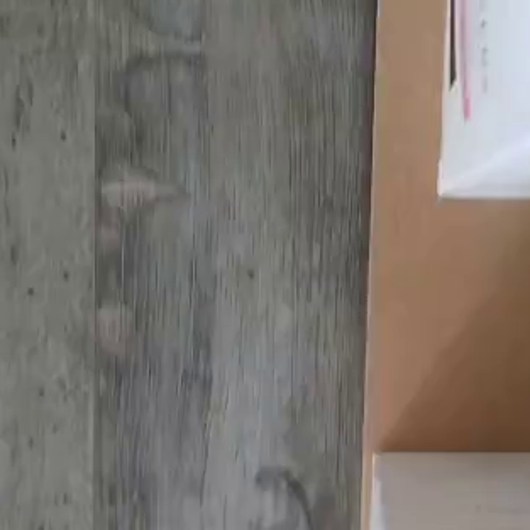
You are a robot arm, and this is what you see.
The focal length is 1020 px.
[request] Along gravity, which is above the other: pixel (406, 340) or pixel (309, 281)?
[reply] pixel (406, 340)
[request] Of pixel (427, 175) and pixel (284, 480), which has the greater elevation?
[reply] pixel (427, 175)
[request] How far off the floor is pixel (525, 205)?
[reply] 74 mm
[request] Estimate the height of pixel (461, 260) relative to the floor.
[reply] 73 mm
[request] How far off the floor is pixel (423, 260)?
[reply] 72 mm
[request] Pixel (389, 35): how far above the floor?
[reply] 69 mm
